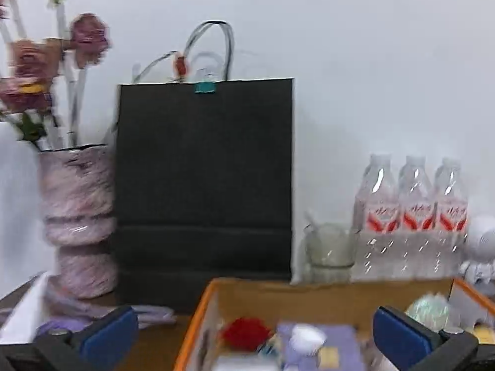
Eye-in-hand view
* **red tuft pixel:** (x=246, y=333)
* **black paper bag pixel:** (x=204, y=189)
